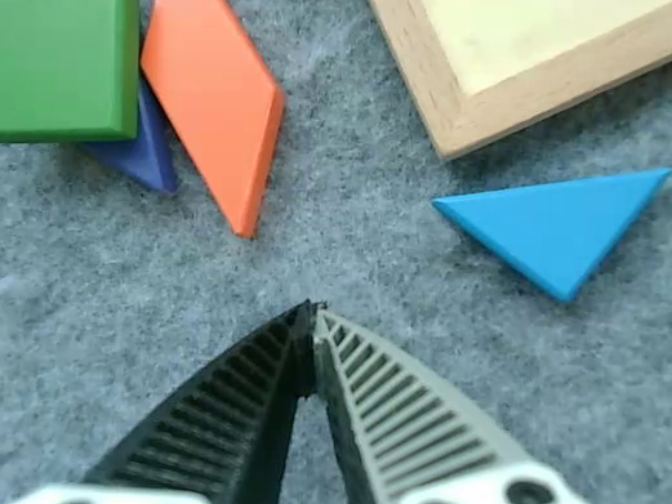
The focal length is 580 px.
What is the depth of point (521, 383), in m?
0.120
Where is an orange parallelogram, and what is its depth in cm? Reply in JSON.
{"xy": [210, 80], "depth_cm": 12.9}
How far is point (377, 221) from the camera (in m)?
0.128
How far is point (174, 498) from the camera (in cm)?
7.4
